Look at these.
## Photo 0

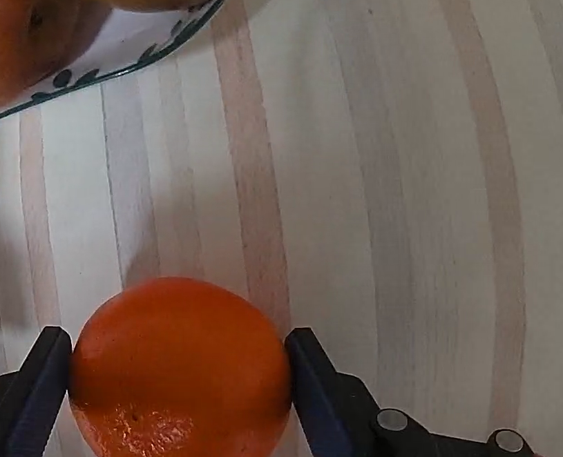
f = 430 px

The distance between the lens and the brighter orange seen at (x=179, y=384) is 92 mm.
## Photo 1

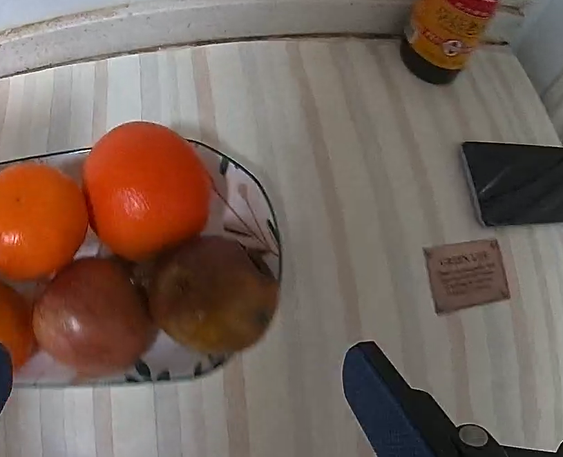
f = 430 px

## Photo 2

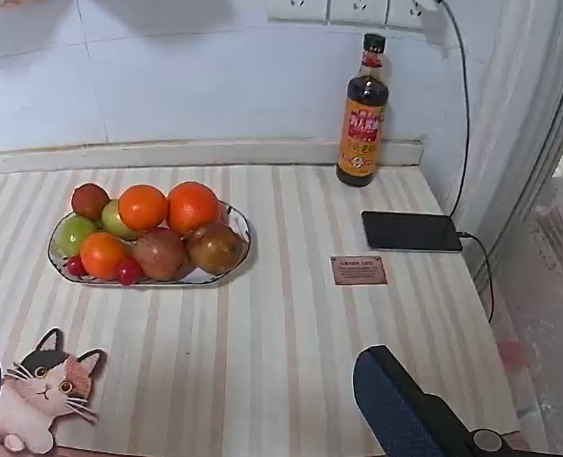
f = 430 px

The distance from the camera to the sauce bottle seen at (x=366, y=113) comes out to 609 mm.
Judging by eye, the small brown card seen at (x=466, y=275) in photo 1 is 307 mm from the camera.
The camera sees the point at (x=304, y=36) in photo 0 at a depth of 134 mm.
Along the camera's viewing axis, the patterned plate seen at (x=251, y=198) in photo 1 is 275 mm out.
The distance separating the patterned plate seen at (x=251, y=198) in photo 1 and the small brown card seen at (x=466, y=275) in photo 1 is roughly 175 mm.
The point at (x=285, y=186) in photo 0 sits 136 mm from the camera.
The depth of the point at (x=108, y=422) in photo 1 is 237 mm.
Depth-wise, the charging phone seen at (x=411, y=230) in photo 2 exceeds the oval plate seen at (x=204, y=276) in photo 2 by 99 mm.
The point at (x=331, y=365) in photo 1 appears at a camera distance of 271 mm.
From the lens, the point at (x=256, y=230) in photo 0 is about 137 mm away.
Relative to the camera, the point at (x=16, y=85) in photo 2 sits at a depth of 565 mm.
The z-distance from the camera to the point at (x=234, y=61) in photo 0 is 137 mm.
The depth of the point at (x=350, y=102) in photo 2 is 614 mm.
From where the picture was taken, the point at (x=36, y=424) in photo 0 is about 73 mm away.
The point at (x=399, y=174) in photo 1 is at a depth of 327 mm.
